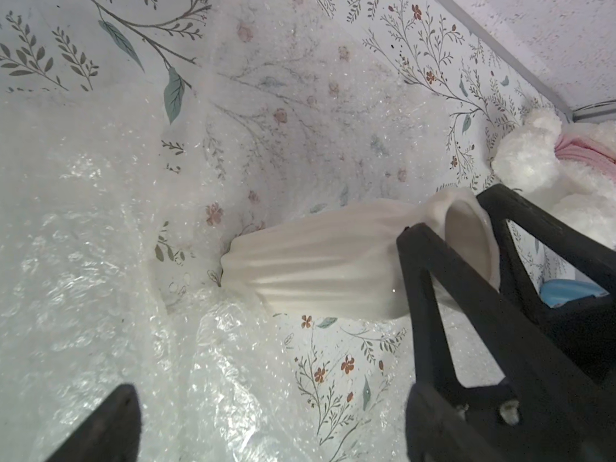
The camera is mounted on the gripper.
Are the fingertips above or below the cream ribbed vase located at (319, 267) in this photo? below
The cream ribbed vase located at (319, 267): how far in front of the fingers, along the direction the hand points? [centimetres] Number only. 9.8
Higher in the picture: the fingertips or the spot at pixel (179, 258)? the spot at pixel (179, 258)
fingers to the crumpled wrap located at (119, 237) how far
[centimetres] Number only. 12.4
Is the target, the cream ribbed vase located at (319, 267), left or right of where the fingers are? right
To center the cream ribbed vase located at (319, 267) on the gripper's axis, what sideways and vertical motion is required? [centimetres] right 2.2 and down 3.5
